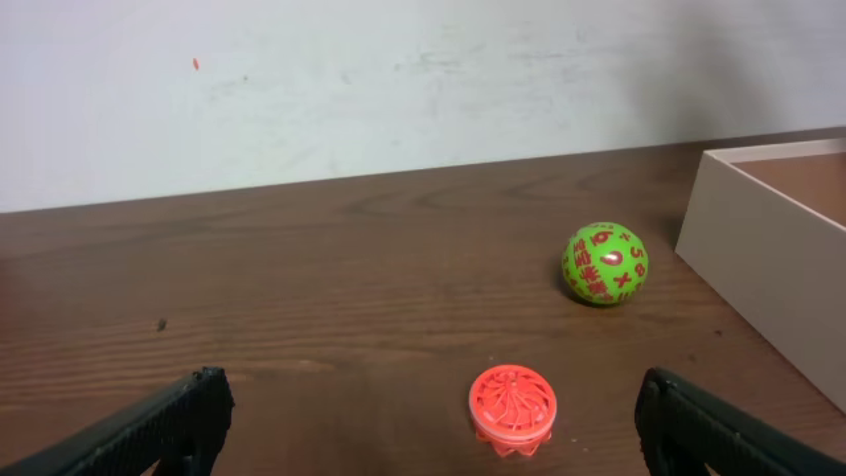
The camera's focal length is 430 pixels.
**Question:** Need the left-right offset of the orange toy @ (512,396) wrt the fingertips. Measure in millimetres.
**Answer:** Right by 53 mm.

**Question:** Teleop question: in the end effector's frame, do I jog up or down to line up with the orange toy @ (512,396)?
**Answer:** Down.

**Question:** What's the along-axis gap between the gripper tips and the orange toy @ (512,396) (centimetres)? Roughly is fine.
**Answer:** Approx. 12 cm.

